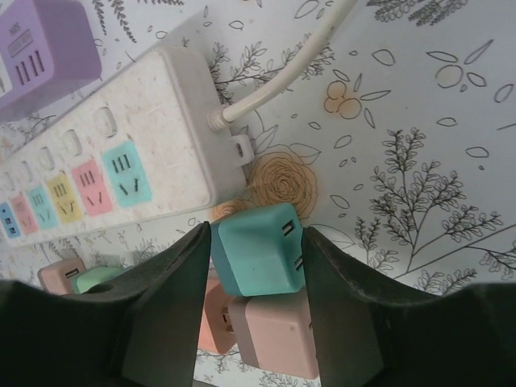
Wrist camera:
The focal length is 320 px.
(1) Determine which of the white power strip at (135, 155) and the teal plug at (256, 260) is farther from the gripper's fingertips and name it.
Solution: The white power strip
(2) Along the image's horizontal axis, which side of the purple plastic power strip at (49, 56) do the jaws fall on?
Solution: Right
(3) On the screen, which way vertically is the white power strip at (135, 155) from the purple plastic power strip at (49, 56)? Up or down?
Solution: Down
